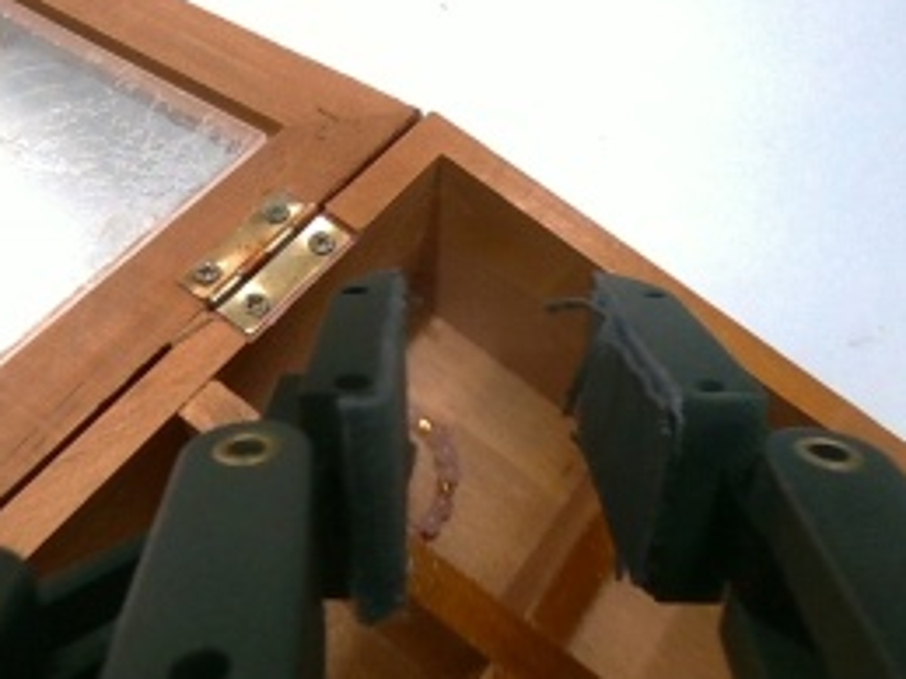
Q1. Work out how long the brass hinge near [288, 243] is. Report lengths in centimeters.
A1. 2.3 cm

